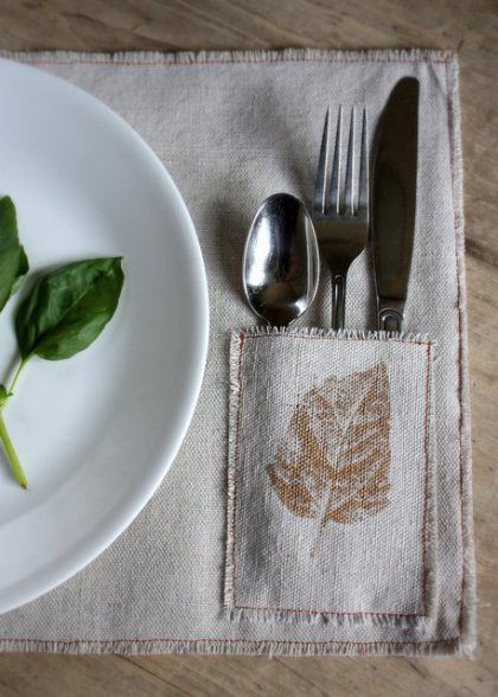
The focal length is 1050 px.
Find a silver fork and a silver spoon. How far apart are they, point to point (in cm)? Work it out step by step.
Silver fork: pixel (340, 211), depth ~ 53.4 cm
Silver spoon: pixel (281, 261), depth ~ 53.3 cm
Gap across the image ~ 3.9 cm
Depth gap = 53.4 - 53.3 = 0.1 cm
Total distance = sqrt(gap across the image**2 + depth gap**2) = sqrt(3.9**2 + 0.1**2) = 3.9 cm
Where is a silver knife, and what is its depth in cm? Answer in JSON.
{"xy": [395, 203], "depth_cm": 53.7}
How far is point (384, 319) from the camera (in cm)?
53.1
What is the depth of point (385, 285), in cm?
53.4
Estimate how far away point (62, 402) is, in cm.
51.3
